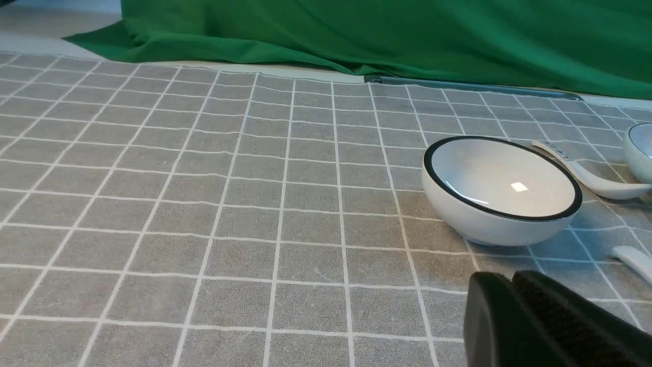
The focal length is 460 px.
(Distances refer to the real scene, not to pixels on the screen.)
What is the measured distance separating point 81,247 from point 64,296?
43 millimetres

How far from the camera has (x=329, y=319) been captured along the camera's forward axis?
0.287 metres

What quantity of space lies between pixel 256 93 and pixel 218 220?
23.9 cm

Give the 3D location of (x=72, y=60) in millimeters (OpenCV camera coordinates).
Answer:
(-321, -161, 581)

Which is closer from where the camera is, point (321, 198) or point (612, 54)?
point (321, 198)

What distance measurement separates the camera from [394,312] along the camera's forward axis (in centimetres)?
29.6

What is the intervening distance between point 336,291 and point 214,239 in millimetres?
98

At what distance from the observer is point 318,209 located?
376 millimetres

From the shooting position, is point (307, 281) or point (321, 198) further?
point (321, 198)

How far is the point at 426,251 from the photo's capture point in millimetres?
347

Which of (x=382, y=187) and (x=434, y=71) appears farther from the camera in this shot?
(x=434, y=71)

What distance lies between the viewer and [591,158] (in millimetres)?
492

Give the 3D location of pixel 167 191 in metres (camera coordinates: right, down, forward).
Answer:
(-0.131, 0.002, 0.377)

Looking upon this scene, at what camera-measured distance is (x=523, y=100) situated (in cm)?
60.2

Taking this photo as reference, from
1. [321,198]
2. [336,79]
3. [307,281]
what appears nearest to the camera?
[307,281]

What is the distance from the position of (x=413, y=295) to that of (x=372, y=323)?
0.130 feet

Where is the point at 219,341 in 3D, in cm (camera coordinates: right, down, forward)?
(-6.2, 8.8, 26.6)

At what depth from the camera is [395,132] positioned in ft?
1.638

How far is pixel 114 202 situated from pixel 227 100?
210mm

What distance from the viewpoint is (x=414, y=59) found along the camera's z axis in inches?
24.95

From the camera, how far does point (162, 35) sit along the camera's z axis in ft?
1.984

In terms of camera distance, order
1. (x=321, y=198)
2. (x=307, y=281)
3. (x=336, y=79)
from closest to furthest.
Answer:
(x=307, y=281) → (x=321, y=198) → (x=336, y=79)

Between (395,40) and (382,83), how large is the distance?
6.5 centimetres
